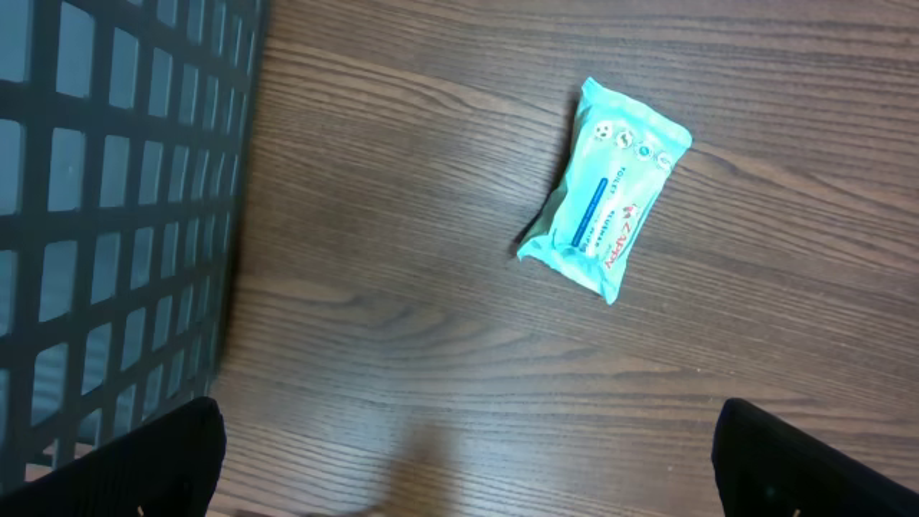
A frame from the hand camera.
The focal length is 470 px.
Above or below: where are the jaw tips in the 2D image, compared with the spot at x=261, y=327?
below
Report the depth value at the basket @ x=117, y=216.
17.7 cm
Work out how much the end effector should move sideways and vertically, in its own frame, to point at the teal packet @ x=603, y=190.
9.3 cm right and 2.1 cm down
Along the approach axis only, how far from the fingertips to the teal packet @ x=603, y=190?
22.2 cm
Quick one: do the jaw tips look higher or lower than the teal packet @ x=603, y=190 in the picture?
lower
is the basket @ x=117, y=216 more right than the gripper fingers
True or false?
false
